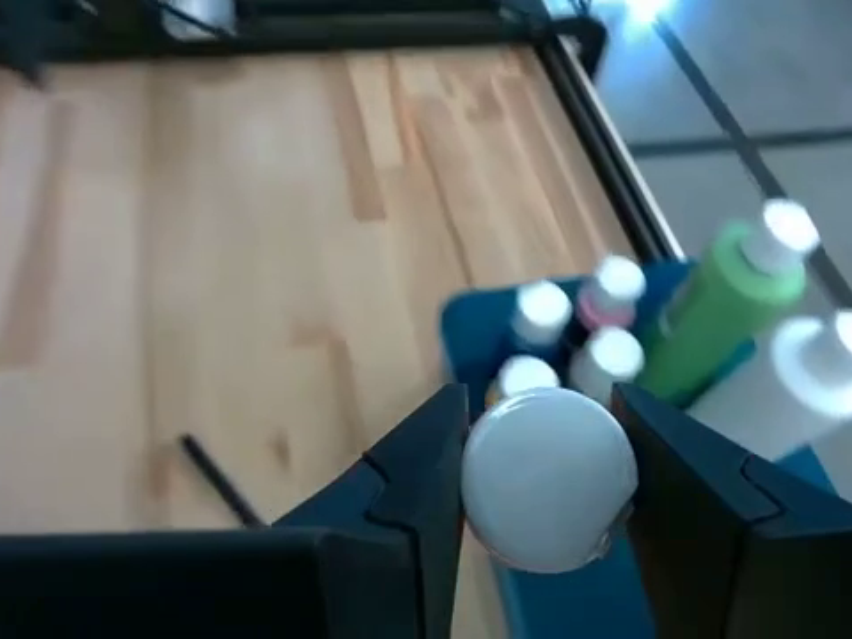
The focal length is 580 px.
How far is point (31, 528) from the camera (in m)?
0.30
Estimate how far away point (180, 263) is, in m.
0.39
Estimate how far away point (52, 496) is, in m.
0.31
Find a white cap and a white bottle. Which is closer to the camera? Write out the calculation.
White cap: at (547, 485), depth: about 8.6 cm
White bottle: at (801, 391), depth: about 24.9 cm
Compare the depths: 8.6 < 24.9
Closer: white cap
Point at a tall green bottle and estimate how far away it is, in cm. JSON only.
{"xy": [741, 291], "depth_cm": 27.5}
